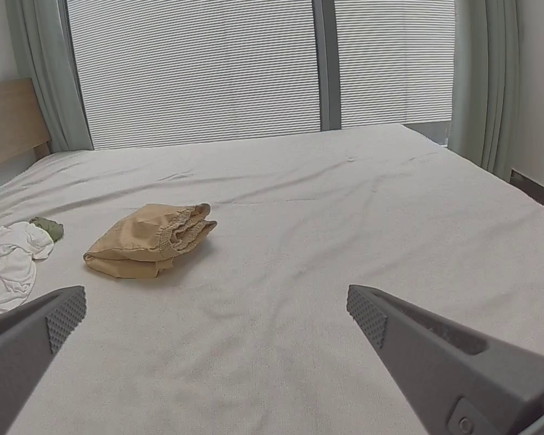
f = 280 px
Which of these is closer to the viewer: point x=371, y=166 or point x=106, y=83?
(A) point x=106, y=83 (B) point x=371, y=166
B
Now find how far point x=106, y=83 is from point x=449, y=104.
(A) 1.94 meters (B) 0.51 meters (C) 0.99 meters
A
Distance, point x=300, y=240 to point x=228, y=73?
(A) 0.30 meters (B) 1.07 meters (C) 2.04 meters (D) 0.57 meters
B
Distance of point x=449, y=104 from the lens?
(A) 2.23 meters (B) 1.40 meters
B
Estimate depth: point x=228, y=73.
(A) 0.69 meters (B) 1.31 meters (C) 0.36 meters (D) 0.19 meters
B
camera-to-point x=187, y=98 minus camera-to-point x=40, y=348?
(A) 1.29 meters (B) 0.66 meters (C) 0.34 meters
A
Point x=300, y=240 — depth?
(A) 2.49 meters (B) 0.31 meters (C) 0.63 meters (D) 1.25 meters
C
